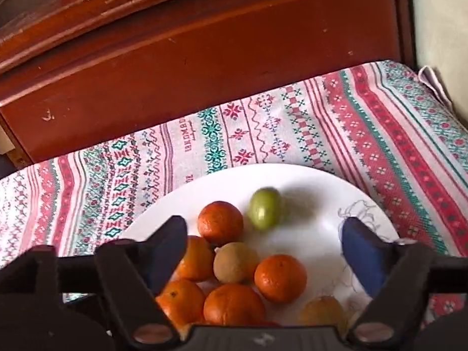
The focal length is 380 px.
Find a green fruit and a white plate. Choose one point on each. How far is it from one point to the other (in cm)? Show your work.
Green fruit: pixel (263, 211), depth ≈ 24.1 cm
White plate: pixel (319, 200), depth ≈ 25.4 cm
Gap in the image plane ≈ 3.9 cm
Depth gap = 25.4 - 24.1 = 1.3 cm
Distance = √(gap in the image plane² + depth gap²) = √(3.9² + 1.3²) = 4.1 cm
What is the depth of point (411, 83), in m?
0.334
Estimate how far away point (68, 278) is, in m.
0.080
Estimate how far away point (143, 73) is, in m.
0.336
